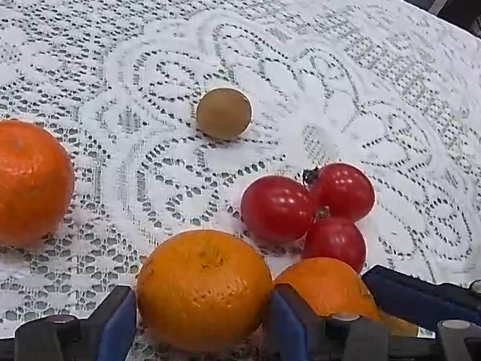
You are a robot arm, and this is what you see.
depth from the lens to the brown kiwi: 24.3 centimeters
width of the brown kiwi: 2.8 centimeters
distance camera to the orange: 14.0 centimeters
